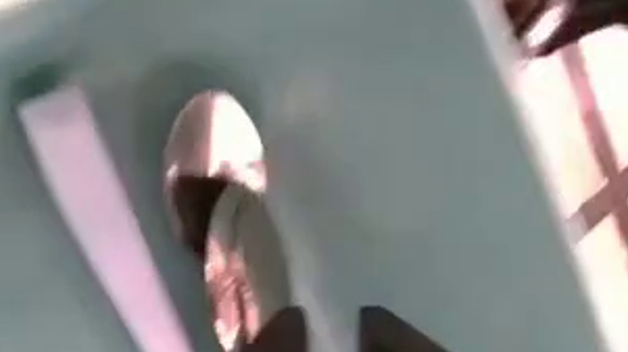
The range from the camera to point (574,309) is 136 mm.
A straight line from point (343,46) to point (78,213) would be 69 mm long.
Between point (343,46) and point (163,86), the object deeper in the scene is point (163,86).
